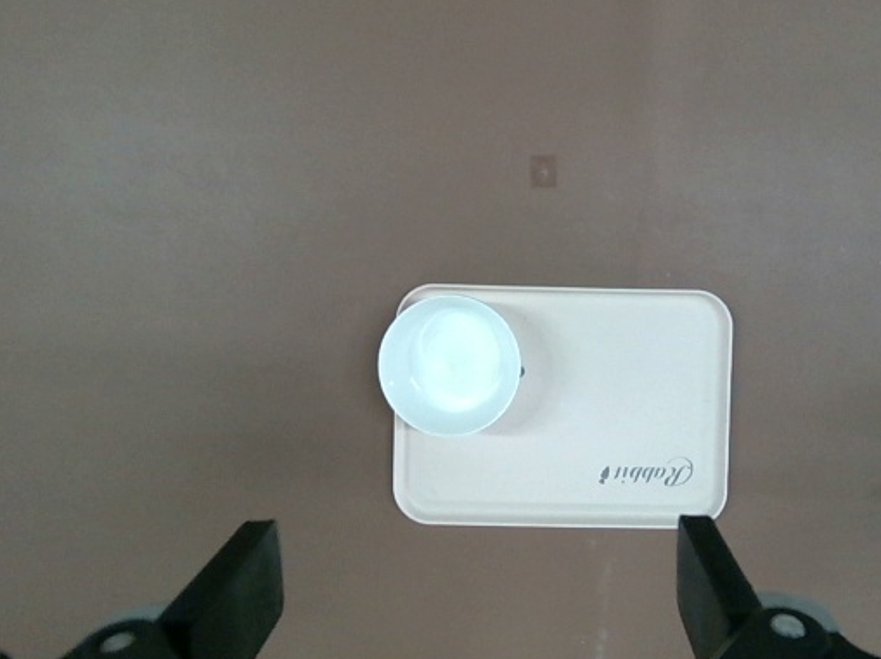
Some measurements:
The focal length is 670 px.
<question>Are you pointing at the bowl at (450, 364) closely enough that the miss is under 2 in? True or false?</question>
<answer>false</answer>
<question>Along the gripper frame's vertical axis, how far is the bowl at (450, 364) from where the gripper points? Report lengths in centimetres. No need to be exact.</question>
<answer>down: 5 cm</answer>
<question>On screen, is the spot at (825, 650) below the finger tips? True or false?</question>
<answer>true</answer>
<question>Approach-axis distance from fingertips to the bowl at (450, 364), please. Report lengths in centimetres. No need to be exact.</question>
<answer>around 43 cm</answer>
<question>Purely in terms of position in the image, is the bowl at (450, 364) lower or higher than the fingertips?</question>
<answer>higher</answer>
